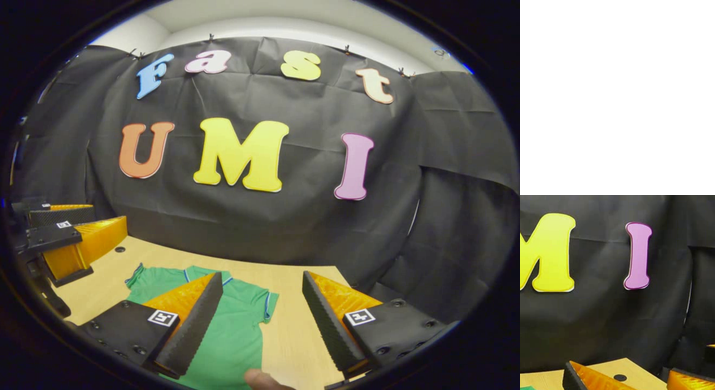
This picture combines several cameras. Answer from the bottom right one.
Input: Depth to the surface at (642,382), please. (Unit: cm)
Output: Roughly 66.0 centimetres from the viewpoint.
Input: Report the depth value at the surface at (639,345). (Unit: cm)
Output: The depth is 85.2 centimetres.
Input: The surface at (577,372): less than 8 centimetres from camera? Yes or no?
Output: No
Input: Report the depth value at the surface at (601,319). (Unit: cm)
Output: The surface at (601,319) sits about 73.0 centimetres away.
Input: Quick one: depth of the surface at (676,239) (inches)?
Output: I'd say 38.1 inches.
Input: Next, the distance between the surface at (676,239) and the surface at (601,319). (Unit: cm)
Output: Roughly 60.9 centimetres in a straight line.
